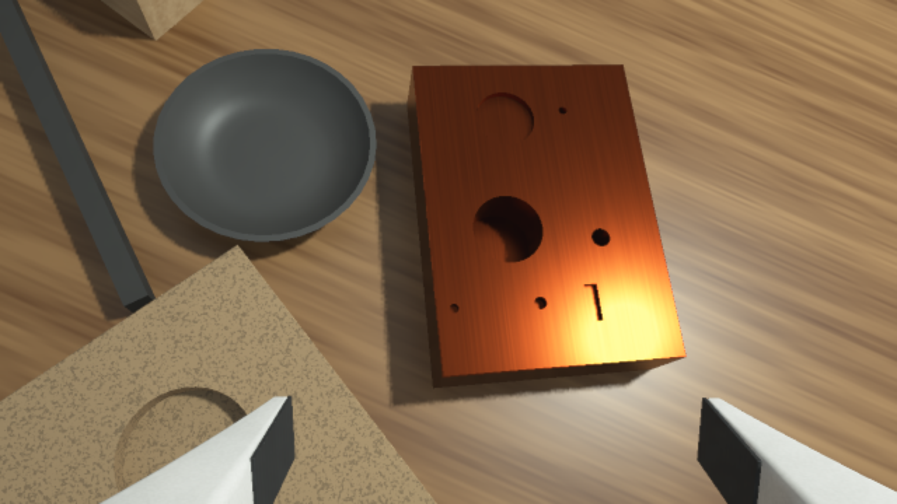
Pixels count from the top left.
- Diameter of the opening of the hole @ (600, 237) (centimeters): 1
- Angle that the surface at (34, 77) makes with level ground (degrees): 0
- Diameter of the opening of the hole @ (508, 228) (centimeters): 3
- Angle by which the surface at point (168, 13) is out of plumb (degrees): 0
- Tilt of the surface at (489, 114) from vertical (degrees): 90
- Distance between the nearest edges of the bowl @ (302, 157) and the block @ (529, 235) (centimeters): 2
